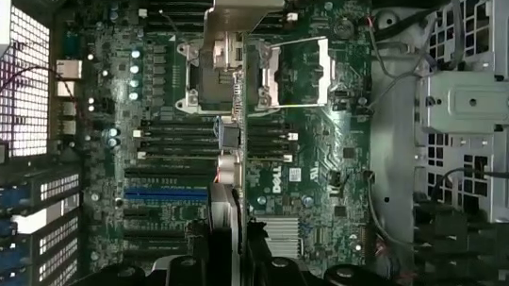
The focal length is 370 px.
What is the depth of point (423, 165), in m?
0.38
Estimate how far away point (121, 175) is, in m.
0.37
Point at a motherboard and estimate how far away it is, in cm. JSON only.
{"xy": [149, 103], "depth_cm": 36.8}
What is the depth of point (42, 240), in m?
0.28
